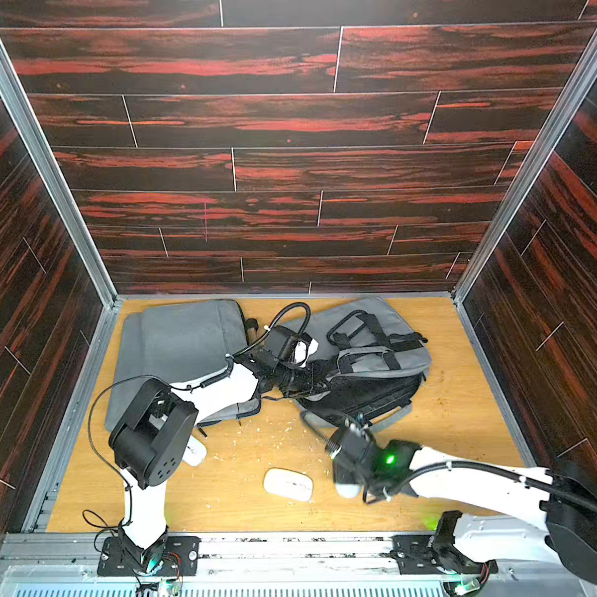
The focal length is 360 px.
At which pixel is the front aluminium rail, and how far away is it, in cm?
(367, 558), 76.3 cm
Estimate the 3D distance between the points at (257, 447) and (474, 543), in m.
0.48
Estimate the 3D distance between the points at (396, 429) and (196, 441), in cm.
50.6
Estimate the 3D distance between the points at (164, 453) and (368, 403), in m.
0.62
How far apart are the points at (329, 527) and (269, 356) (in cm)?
40.3
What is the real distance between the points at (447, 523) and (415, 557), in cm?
13.4
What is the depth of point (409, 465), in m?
0.57
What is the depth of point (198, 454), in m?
0.88
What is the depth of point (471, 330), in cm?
118.8
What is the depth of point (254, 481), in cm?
84.6
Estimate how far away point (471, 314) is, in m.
1.24
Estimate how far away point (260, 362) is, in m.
0.74
